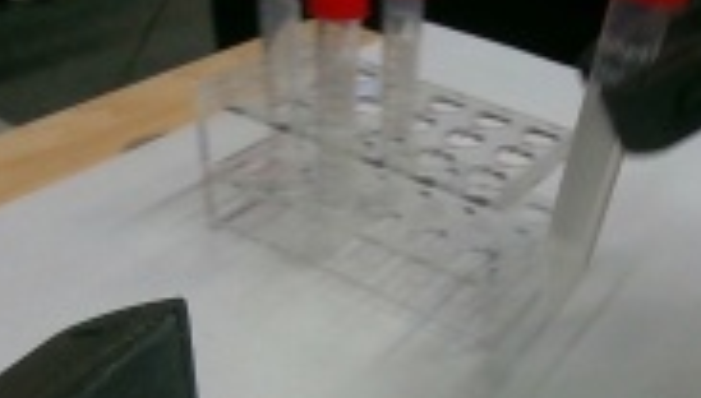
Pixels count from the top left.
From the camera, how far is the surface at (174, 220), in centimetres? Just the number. 42.7
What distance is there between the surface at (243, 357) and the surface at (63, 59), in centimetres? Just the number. 194.7
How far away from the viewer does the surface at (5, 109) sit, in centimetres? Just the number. 192.1
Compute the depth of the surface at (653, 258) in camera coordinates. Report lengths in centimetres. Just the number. 40.2
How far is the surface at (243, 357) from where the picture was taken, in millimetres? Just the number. 341
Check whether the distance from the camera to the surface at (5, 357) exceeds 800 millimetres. nope
